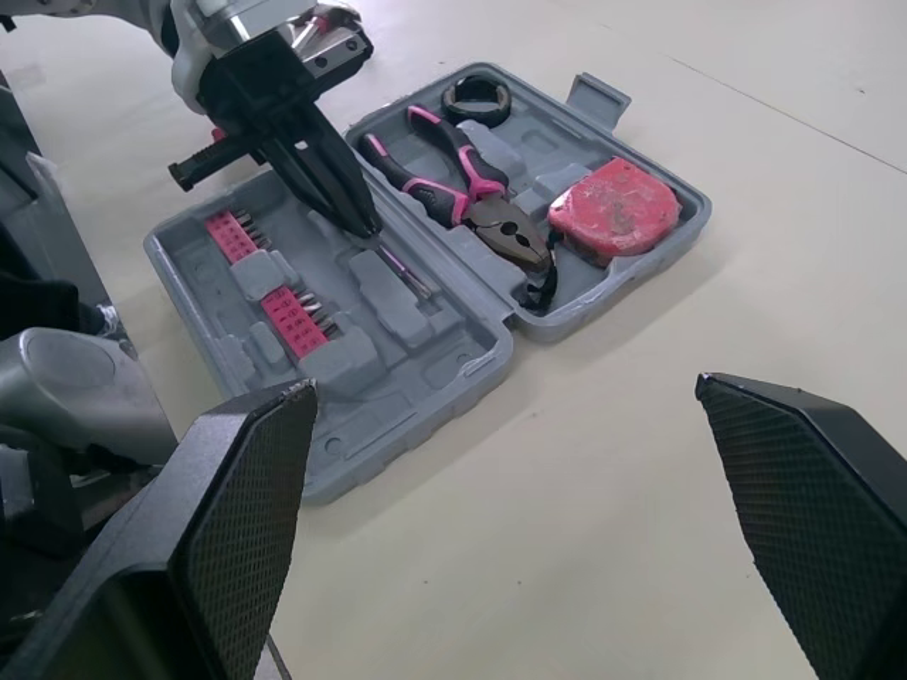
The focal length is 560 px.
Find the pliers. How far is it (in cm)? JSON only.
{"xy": [499, 223], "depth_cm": 29.3}
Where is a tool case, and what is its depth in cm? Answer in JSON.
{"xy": [407, 361], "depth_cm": 26.0}
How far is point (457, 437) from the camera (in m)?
0.246
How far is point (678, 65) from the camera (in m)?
0.392
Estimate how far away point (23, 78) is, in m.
0.478
